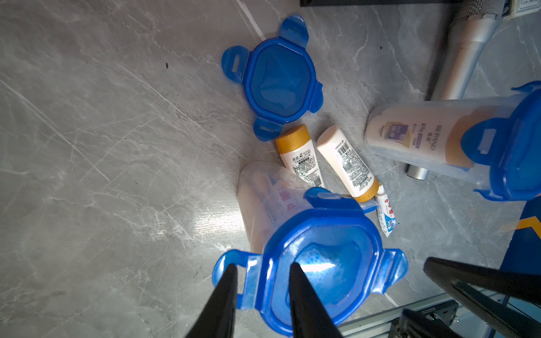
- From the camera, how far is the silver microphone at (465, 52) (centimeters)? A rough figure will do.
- 25 cm.
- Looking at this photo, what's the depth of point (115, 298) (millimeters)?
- 233 mm.
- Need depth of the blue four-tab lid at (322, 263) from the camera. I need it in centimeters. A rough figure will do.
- 11 cm.
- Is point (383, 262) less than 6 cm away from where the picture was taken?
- No.
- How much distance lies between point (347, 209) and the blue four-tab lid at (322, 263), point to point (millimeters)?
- 33 mm.
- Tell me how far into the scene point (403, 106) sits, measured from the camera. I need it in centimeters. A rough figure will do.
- 23 cm.
